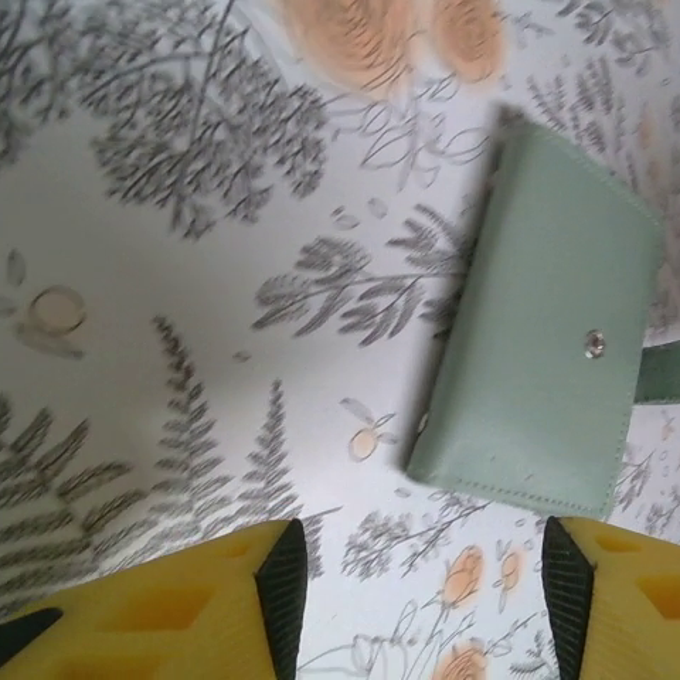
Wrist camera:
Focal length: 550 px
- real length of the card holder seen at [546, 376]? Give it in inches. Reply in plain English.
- At its longest, the card holder seen at [546, 376] measures roughly 4.2 inches.
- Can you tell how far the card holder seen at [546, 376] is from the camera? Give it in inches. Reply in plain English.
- In camera coordinates, the card holder seen at [546, 376] has a depth of 6.2 inches.
